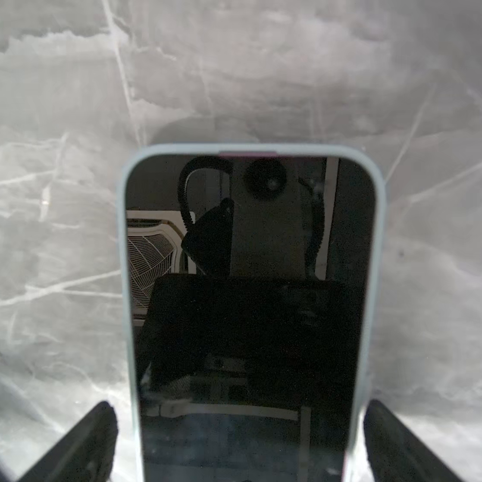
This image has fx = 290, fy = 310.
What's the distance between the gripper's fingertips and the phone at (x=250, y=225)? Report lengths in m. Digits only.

0.058

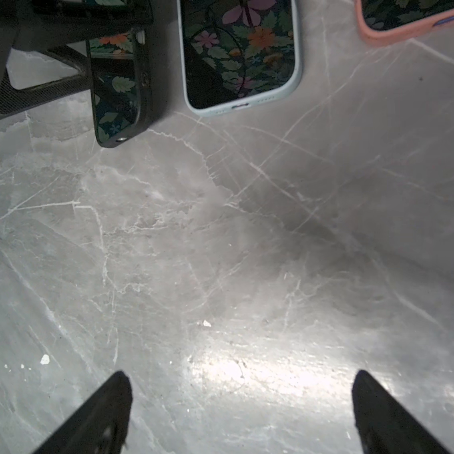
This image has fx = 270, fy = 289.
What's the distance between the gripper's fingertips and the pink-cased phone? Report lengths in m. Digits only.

0.161

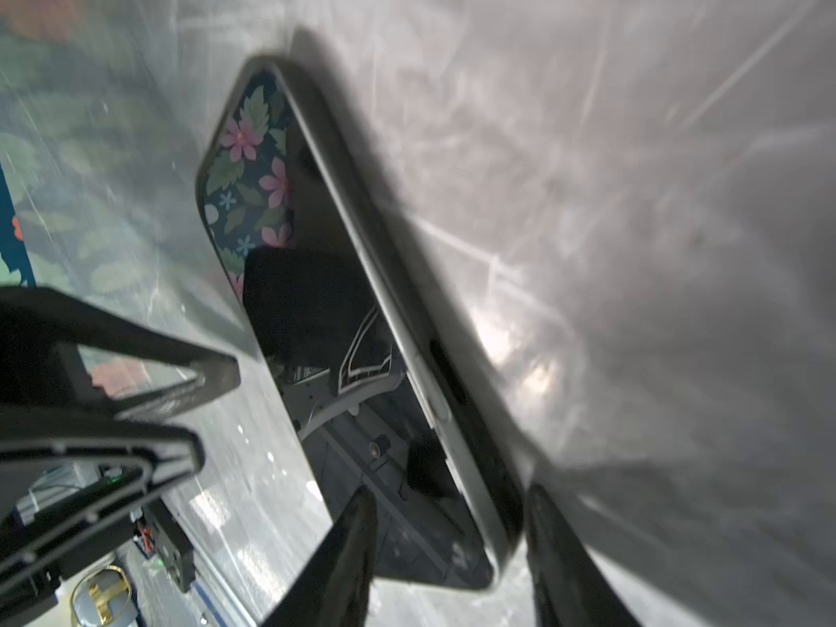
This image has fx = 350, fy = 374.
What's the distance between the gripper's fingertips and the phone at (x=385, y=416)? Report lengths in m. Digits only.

0.027

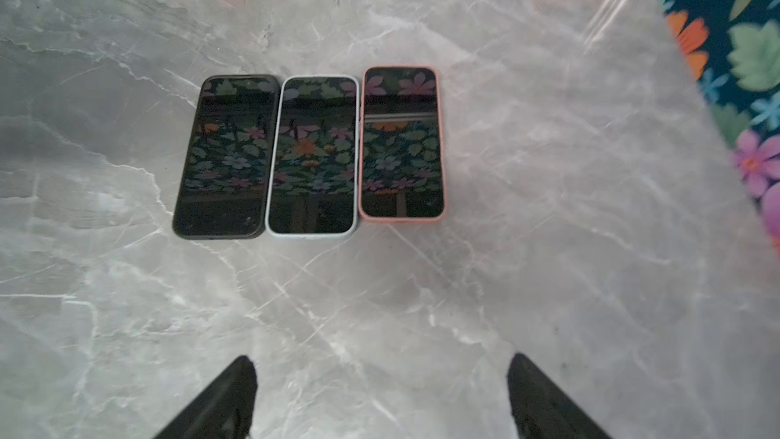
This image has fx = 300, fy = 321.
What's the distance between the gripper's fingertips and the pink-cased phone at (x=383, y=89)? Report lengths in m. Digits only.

0.241

